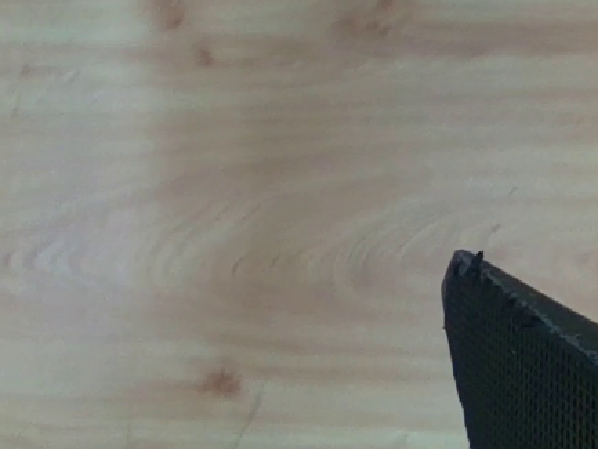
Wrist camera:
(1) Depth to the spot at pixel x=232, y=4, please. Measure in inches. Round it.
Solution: 15 in
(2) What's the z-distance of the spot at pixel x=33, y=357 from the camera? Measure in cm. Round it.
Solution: 39 cm
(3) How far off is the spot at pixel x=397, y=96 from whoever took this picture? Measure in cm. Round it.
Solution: 38 cm
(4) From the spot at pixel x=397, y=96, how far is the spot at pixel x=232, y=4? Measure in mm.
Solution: 79 mm
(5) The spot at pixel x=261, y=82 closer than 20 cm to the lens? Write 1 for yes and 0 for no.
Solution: 0
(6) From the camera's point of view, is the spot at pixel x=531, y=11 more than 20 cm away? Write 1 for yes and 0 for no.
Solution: 1
